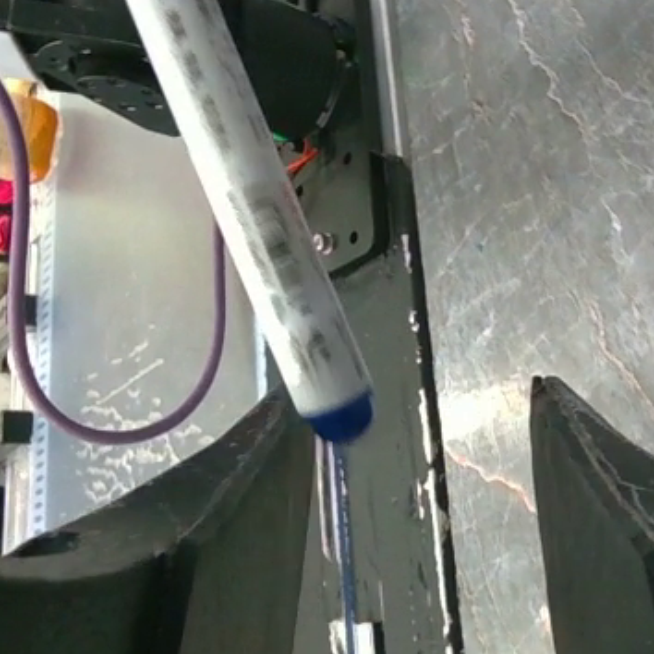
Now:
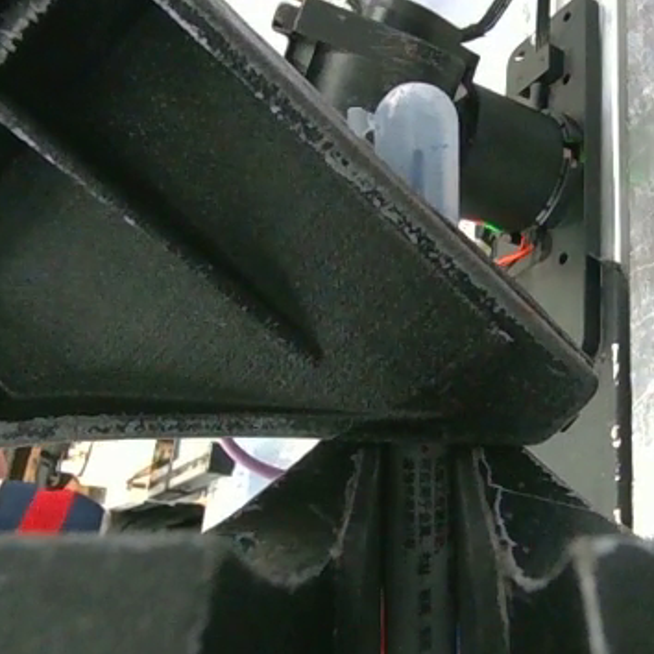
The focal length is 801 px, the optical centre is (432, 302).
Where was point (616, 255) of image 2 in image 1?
[397, 150]
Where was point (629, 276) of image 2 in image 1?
[411, 167]
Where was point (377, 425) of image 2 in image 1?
moved
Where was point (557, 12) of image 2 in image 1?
out of view
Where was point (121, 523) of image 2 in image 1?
out of view
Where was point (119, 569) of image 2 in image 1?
on the gripper
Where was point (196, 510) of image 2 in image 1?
out of view
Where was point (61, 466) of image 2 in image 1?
out of view
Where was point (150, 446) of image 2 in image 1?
out of view
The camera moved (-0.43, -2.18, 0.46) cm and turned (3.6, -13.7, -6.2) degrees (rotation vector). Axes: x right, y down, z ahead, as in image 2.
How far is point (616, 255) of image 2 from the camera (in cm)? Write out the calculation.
Match in image 1: (397, 150)
Lens distortion: small
Without the rotation = (397, 150) rotated by (-3.6, 13.7, 6.2) degrees = (604, 207)
Parallax in y = 207 - 255 = -48 px
Pixels from centre = 207 - 302 = -95 px
Depth = (focal length × move down - pixels from centre × move ahead) / parallax = (801 × (-2.18) - (-95) × 0.46) / (-48) = (-1746.18 - (-43.7)) / (-48) = -1702.48 / (-48) = 35.5 cm
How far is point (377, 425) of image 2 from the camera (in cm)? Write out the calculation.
Match in image 1: it moved, so can't triangulate
Depth by eye ≈ 10.9 cm
